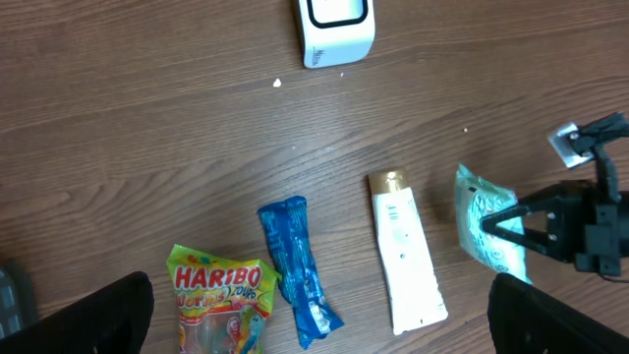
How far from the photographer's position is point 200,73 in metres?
0.41

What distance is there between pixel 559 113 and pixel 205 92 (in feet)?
1.70

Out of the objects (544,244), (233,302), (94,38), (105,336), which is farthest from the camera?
(94,38)

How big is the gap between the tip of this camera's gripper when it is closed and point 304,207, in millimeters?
305

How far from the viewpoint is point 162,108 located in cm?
40.4

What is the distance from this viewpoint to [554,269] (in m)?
0.46

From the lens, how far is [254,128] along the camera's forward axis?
0.42 metres

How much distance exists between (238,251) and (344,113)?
0.23 metres

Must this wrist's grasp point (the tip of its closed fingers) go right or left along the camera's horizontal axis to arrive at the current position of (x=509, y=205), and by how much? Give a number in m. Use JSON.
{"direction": "right", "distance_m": 0.201}

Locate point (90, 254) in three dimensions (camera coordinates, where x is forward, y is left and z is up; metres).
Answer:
(0.381, 0.271, -0.092)

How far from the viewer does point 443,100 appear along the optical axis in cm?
45.7

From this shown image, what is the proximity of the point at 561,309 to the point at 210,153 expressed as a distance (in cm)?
39.2

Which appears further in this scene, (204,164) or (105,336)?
(204,164)

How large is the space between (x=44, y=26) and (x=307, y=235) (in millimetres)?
416

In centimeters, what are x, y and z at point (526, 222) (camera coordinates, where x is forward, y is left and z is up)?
(45.6, -30.3, -6.4)

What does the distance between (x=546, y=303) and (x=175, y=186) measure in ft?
1.31

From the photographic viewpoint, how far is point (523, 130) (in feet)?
1.55

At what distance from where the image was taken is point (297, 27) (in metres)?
0.43

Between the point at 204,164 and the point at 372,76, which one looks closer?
the point at 204,164

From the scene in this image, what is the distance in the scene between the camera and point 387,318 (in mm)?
425

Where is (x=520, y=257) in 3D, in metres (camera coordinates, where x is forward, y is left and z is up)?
(0.334, -0.216, -0.083)

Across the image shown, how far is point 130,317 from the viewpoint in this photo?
0.08 m

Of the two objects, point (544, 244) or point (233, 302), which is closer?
point (544, 244)

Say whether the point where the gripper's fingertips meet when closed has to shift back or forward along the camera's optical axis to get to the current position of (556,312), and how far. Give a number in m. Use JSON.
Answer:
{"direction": "back", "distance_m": 0.026}

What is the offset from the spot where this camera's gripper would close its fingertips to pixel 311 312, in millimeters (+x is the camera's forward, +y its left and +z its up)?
(274, 5, -122)

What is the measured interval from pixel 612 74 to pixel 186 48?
2.114ft

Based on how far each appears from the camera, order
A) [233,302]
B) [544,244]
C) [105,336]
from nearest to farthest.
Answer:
[105,336] < [544,244] < [233,302]
